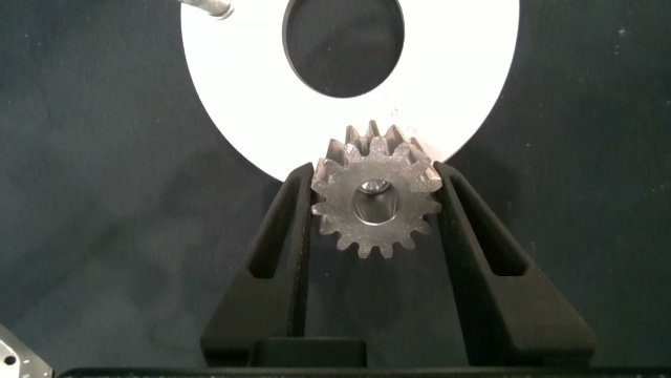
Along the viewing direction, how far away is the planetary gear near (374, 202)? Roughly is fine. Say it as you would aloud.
Twelve centimetres
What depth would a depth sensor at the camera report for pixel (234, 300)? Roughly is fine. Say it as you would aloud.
Seven centimetres
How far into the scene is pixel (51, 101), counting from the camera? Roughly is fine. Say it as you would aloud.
Seventeen centimetres
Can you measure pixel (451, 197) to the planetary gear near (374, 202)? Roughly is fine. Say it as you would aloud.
Three centimetres
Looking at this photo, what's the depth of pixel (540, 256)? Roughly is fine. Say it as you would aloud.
Sixteen centimetres
